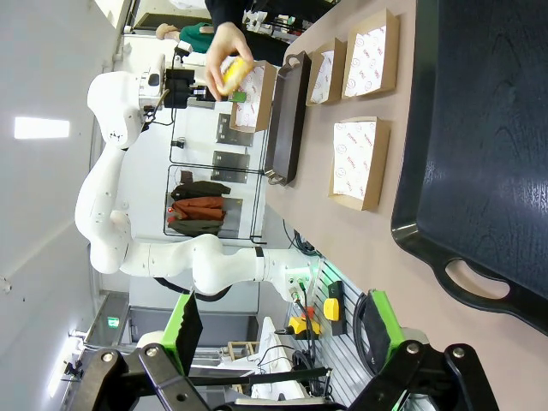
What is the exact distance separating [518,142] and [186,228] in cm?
438.4

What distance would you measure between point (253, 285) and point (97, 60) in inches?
157.04

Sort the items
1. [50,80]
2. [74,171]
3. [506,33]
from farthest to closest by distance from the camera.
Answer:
[74,171] → [50,80] → [506,33]

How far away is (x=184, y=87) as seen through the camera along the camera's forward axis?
59.9 cm

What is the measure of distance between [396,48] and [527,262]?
0.366 meters

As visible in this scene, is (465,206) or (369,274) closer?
(465,206)

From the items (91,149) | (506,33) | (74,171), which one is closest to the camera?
(506,33)

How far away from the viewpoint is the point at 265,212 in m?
4.591

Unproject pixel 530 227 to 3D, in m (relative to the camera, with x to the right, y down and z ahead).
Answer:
(0.226, 0.012, 0.208)

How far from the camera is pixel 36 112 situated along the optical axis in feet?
6.608

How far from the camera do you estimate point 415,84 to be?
0.342m

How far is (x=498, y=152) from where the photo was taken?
24.5 cm

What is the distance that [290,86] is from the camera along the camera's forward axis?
3.098ft

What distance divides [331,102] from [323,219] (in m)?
0.260

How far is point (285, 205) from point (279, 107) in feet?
1.199

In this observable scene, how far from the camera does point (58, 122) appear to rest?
249.5cm

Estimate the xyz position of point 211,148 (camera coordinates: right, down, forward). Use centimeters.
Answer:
(-90.8, -93.7, 434.3)

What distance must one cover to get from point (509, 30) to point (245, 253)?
0.938 m

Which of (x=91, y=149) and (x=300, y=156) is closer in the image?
(x=300, y=156)

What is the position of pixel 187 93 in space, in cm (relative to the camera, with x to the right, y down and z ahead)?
(-18.7, -25.4, 60.8)

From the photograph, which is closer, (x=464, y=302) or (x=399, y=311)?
(x=464, y=302)

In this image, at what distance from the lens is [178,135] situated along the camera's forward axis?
13.783 feet

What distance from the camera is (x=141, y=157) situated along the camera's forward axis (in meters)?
4.137
